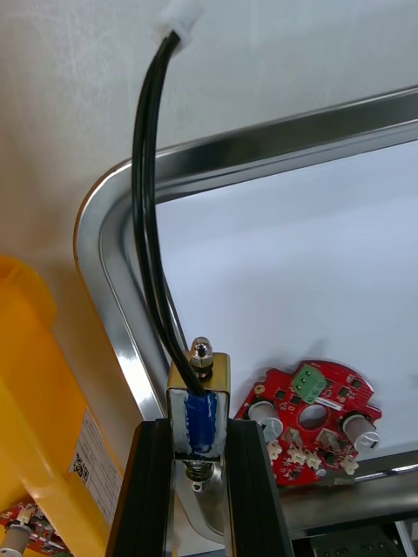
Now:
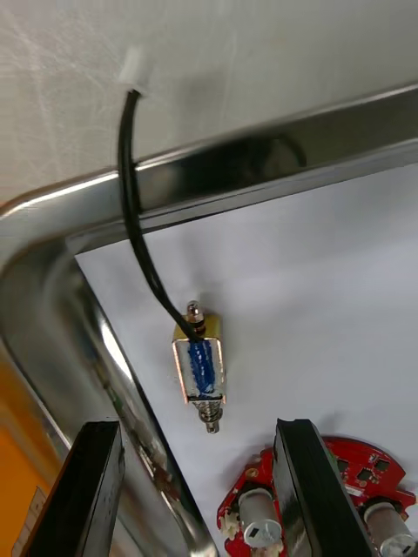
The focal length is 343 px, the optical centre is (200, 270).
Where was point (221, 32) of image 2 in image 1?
[254, 58]
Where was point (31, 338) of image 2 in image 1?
[115, 263]
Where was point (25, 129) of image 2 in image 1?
[116, 116]
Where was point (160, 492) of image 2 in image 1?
hidden
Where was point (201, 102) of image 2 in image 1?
[238, 103]
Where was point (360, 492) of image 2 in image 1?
[340, 406]
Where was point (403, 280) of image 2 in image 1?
[371, 233]
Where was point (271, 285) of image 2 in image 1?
[279, 235]
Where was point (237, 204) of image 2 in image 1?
[259, 173]
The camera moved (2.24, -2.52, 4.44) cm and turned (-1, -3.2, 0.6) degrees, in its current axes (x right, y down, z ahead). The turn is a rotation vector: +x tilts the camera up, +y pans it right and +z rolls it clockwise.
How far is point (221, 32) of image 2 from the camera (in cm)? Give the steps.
Same point in image 1: (254, 58)
Lens distortion: small
Without the rotation = (254, 58) rotated by (1, 3.2, -0.6) degrees = (272, 47)
Parallax in x = 272 - 221 = 51 px
Pixels from centre = 272 - 200 = 72 px
Depth = (focal length × move right - pixels from centre × move ahead) / parallax = (343 × 2.24 - 72 × 4.44) / 51 = (768.32 - 319.68) / 51 = 448.64 / 51 = 8.8 cm
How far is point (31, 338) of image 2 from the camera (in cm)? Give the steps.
Same point in image 1: (115, 263)
Lens distortion: small
Without the rotation = (115, 263) rotated by (1, 3.2, -0.6) degrees = (135, 258)
Parallax in x = 135 - 31 = 104 px
Pixels from centre = 135 - 200 = -65 px
Depth = (focal length × move right - pixels from centre × move ahead) / parallax = (343 × 2.24 - (-65) × 4.44) / 104 = (768.32 - (-288.6)) / 104 = 1056.92 / 104 = 10.2 cm
